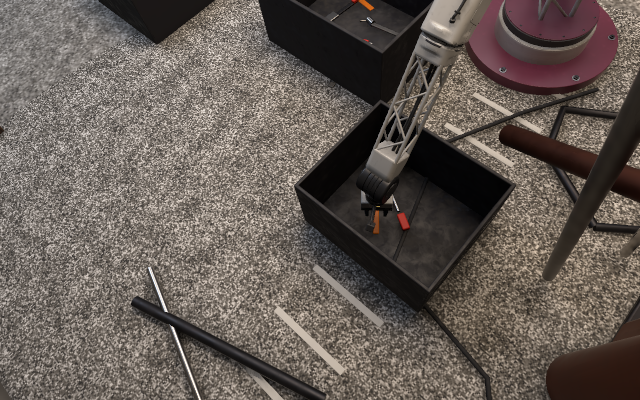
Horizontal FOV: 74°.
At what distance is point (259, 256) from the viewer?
142.5 centimetres

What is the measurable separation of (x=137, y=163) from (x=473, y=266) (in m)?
1.278

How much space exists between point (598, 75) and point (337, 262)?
46.82 inches

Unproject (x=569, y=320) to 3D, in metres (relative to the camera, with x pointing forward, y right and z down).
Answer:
(1.245, 0.733, 0.354)

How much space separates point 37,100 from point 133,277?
995 mm

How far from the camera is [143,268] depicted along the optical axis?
1448mm

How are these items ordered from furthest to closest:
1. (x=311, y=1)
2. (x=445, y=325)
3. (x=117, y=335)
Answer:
(x=311, y=1) > (x=117, y=335) > (x=445, y=325)

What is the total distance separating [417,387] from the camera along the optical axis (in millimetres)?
1207

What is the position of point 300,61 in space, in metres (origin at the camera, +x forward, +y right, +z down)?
(1.785, -0.082, -0.583)

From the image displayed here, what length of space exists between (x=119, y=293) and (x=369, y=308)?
0.831m

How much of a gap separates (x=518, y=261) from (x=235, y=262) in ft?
2.996

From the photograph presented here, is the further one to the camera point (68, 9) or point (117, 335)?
point (68, 9)

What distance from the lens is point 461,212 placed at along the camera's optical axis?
55.60 inches

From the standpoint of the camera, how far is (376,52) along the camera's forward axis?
4.539 ft

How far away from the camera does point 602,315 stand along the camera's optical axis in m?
1.242

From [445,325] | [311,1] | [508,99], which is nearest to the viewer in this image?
[445,325]

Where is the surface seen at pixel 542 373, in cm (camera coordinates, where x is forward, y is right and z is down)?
(119.2, 62.6, 48.8)

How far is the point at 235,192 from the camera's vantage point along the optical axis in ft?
5.057

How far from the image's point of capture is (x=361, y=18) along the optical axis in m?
1.842

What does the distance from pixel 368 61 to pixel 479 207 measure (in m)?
0.614

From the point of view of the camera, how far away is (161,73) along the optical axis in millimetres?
1833

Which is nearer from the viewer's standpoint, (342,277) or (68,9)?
(342,277)

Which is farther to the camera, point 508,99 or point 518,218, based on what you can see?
point 508,99
